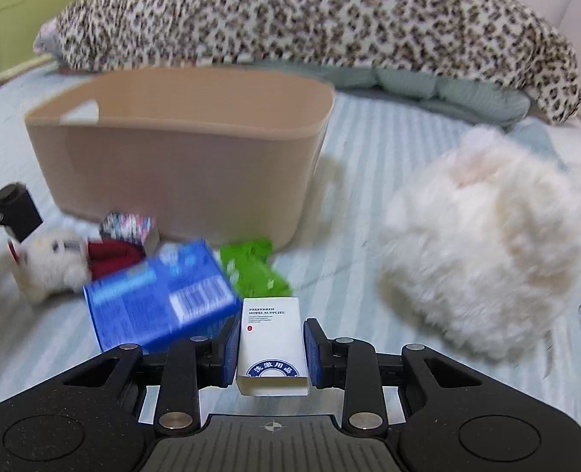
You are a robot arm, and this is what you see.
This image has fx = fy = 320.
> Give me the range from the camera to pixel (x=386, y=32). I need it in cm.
53.8 cm
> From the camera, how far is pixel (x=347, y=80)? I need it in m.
0.667 m
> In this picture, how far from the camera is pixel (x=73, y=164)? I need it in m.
0.228 m
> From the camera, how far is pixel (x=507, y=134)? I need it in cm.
58.7 cm
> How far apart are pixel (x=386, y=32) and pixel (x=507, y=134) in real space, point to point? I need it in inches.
13.7 in
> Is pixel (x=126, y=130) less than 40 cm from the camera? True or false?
true
